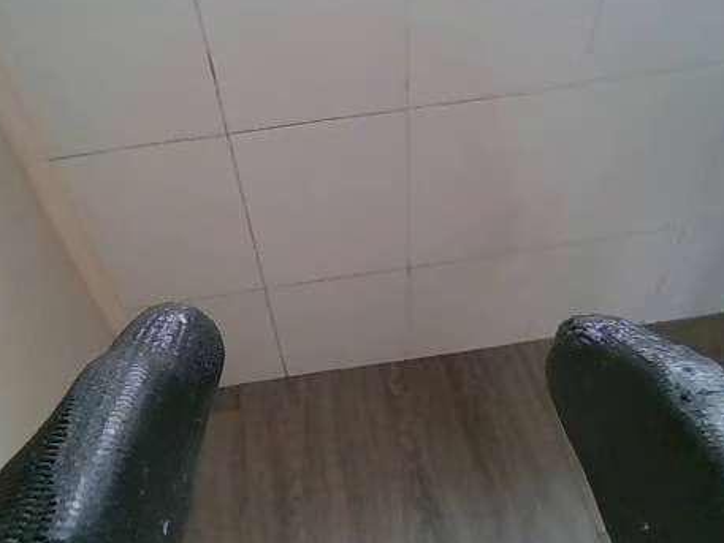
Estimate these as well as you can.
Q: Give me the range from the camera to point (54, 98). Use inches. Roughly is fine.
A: It's roughly 24 inches from the lens.
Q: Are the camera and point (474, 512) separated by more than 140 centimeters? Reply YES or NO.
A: NO
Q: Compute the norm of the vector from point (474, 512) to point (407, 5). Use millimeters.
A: About 618 millimeters apart.
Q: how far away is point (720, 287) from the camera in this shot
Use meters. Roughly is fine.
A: Somewhere near 1.00 meters.
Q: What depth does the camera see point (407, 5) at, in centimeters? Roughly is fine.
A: That's 60 centimeters.
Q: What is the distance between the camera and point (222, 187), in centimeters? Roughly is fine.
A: I'd estimate 73 centimeters.
